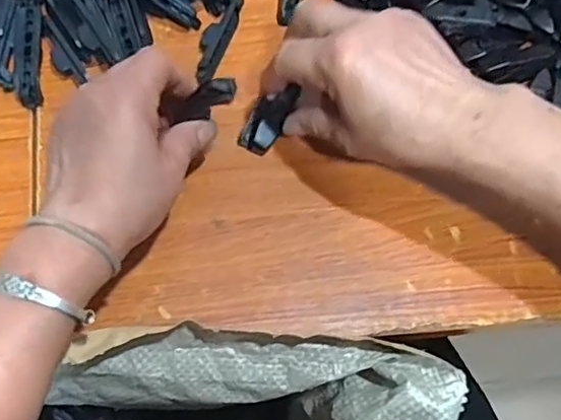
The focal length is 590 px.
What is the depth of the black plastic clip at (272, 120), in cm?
40.8
